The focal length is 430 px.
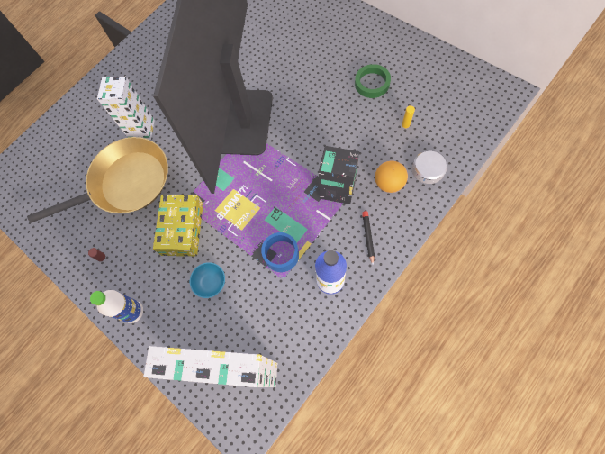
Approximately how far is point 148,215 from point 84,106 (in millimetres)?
463

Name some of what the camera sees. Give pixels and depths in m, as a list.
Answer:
- box (125, 107): 1.105 m
- bottle (117, 305): 0.944 m

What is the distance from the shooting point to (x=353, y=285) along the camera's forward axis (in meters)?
1.070

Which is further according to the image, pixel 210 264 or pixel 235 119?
pixel 235 119

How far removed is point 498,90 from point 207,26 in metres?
0.830

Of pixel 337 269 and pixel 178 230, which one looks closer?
pixel 337 269

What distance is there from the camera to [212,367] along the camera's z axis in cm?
74.2

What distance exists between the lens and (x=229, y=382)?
2.402 feet

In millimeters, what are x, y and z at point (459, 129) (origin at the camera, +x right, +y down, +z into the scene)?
(430, -269, 1206)

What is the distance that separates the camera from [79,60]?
2315 mm

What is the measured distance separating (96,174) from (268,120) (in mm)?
522

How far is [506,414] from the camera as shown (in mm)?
1601

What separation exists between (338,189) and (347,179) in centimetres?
6.7

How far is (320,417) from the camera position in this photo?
1.624 metres

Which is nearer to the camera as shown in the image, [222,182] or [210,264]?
[210,264]

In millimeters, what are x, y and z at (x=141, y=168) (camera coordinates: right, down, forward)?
(-469, -170, 1216)

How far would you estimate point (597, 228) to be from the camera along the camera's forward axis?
182.6 centimetres

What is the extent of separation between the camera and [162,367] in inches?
29.35
